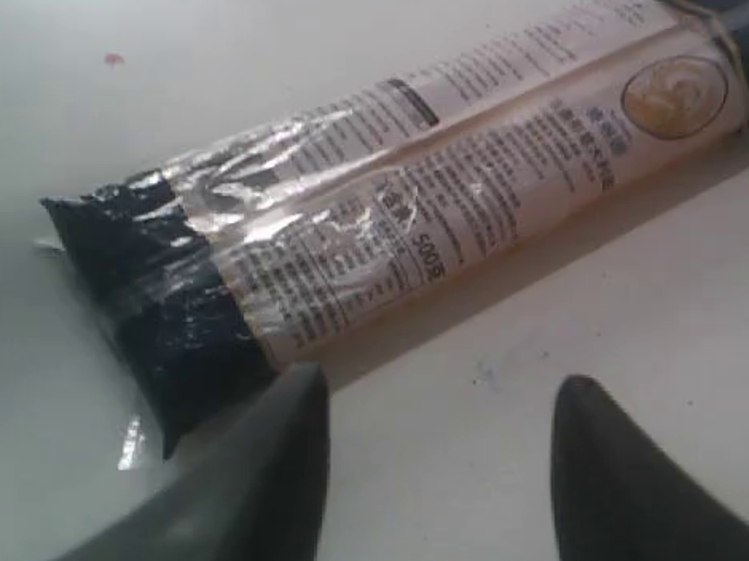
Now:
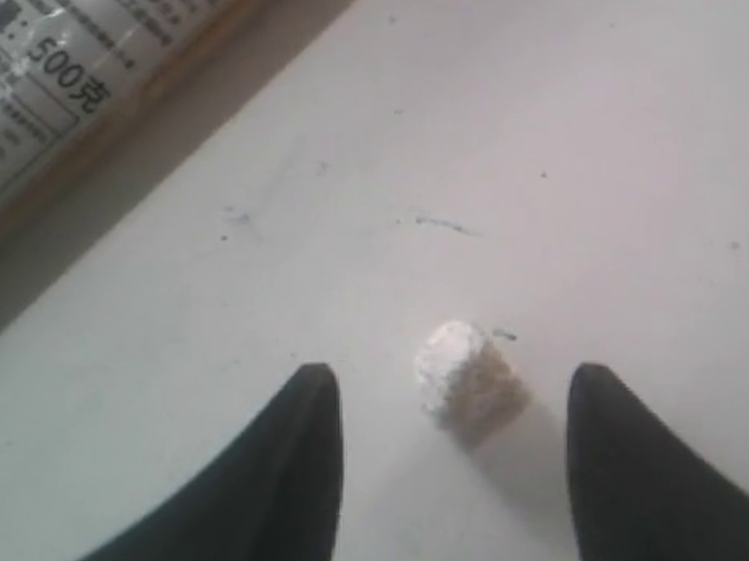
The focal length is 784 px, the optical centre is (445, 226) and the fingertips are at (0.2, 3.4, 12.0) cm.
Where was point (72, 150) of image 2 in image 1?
[411, 300]
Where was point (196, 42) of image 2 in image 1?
[496, 258]
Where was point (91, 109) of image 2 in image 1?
[432, 280]
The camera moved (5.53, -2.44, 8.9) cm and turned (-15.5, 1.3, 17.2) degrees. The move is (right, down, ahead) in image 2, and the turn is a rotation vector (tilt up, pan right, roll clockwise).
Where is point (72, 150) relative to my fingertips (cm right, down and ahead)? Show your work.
Same point in image 1: (411, 300)
Lens distortion: small
Without the rotation = (411, 300) rotated by (15.5, -1.3, -17.2) degrees = (385, 99)
Disparity in x = 385 − 72 = 313 px
Pixels from centre = 385 − 445 = -60 px
Depth = (focal length × move right − pixels from centre × move ahead) / disparity = (784 × 5.53 − (-60) × 8.9) / 313 = (4335.52 − (-534)) / 313 = 4869.52 / 313 = 15.6 cm
Right of the camera = (x − centre x) × depth / focal length = (72 − 445) × 15.6 / 784 = -7.4 cm
Down from the camera = (y − centre y) × depth / focal length = (150 − 226) × 15.6 / 784 = -1.5 cm
From the fingertips = (right, down, depth) − fingertips = (-7.4, -1.5, 15.6) − (0.2, 3.4, 12.0) = (-7.6, -4.9, 3.6) cm
If I closed now, would that point be between the fingertips? no
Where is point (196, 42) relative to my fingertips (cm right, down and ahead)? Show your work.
Same point in image 1: (496, 258)
Lens distortion: small
Without the rotation = (496, 258) rotated by (15.5, -1.3, -17.2) degrees = (455, 31)
Disparity in x = 455 − 196 = 259 px
Pixels from centre = 455 − 445 = 10 px
Depth = (focal length × move right − pixels from centre × move ahead) / disparity = (784 × 5.53 − 10 × 8.9) / 259 = (4335.52 − 89) / 259 = 4246.52 / 259 = 16.4 cm
Right of the camera = (x − centre x) × depth / focal length = (196 − 445) × 16.4 / 784 = -5.2 cm
Down from the camera = (y − centre y) × depth / focal length = (42 − 226) × 16.4 / 784 = -3.8 cm
From the fingertips = (right, down, depth) − fingertips = (-5.2, -3.8, 16.4) − (0.2, 3.4, 12.0) = (-5.4, -7.2, 4.4) cm
If I closed now, would that point be between the fingertips? no
